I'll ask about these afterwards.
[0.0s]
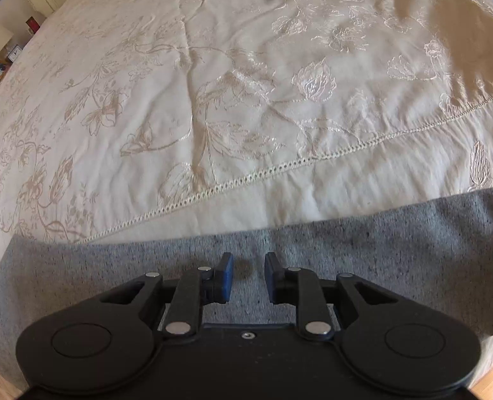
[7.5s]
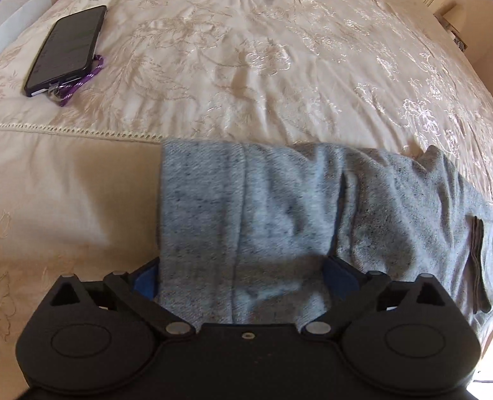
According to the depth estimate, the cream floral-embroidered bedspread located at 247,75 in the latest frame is 18.2 cm from the camera.
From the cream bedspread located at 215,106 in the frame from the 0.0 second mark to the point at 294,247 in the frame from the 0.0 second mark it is 16.1 cm.
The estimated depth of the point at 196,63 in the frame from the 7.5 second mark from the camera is 17.6 cm.
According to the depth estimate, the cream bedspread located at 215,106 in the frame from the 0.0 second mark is 23.5 cm from the camera.
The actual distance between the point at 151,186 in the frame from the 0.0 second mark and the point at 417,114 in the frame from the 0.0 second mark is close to 29.4 cm.
